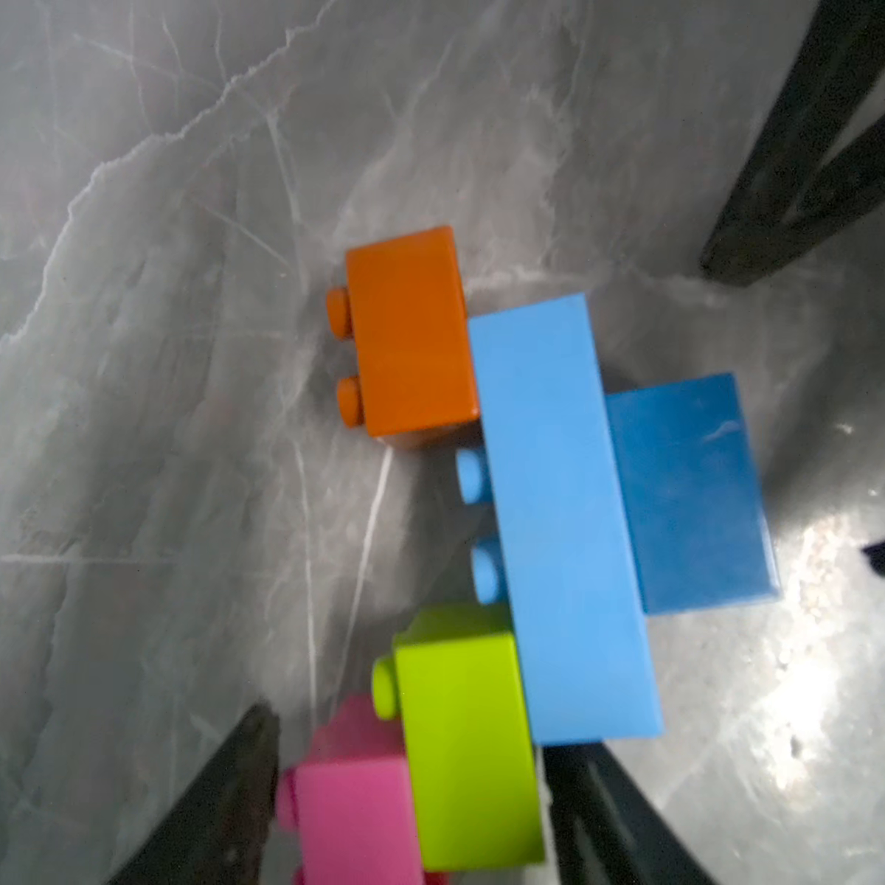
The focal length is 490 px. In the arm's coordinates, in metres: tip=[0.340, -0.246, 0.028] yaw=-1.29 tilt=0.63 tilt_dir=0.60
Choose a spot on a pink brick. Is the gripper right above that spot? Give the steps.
Pink brick: at (342, 797)
Where the gripper would land: (420, 725)
Error right in the image ≈ -0.008 m
Error up in the image ≈ -0.002 m
Image right, in the arm's axes = (cos(yaw), sin(yaw)) = (cos(-1.29), sin(-1.29)) = (0.277, -0.961)
Image up, in the arm's axes = (-sin(yaw), cos(yaw)) = (0.961, 0.277)
Move = error right * image right + error up * image up = -0.008 * (0.277, -0.961) + (-0.002) * (0.961, 0.277) = (-0.004, 0.007) m
Goal = tip + move = (0.340, -0.246) + (-0.004, 0.007) = (0.336, -0.239) m
Length of the move = sqrt((-0.004)^2 + 0.007^2) = 0.008 m
Lined up (within 0.02 m)? 0.008 < 0.02, so yes
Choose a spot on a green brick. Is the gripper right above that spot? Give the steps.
Green brick: at (450, 677)
Where the gripper would land: (420, 725)
Error right in the image ≈ 0.010 m
Error up in the image ≈ 0.016 m
Image right, in the arm's axes = (cos(yaw), sin(yaw)) = (cos(-1.29), sin(-1.29)) = (0.277, -0.961)
Image up, in the arm's axes = (-sin(yaw), cos(yaw)) = (0.961, 0.277)
Move = error right * image right + error up * image up = 0.010 * (0.277, -0.961) + 0.016 * (0.961, 0.277) = (0.018, -0.005) m
Goal = tip + move = (0.340, -0.246) + (0.018, -0.005) = (0.358, -0.251) m
Length of the move = sqrt(0.018^2 + (-0.005)^2) = 0.019 m
Lined up (within 0.02 m)? 0.019 < 0.02, so yes
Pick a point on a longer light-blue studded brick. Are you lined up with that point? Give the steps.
Longer light-blue studded brick: at (613, 698)
Where the gripper would land: (420, 725)
Error right in the image ≈ 0.032 m
Error up in the image ≈ 0.014 m
Image right, in the arm's axes = (cos(yaw), sin(yaw)) = (cos(-1.29), sin(-1.29)) = (0.277, -0.961)
Image up, in the arm's axes = (-sin(yaw), cos(yaw)) = (0.961, 0.277)
Move = error right * image right + error up * image up = 0.032 * (0.277, -0.961) + 0.014 * (0.961, 0.277) = (0.022, -0.027) m
Goal = tip + move = (0.340, -0.246) + (0.022, -0.027) = (0.362, -0.273) m
Length of the move = sqrt(0.022^2 + (-0.027)^2) = 0.035 m
Lined up (within 0.02 m)? 0.035 >= 0.02, so no
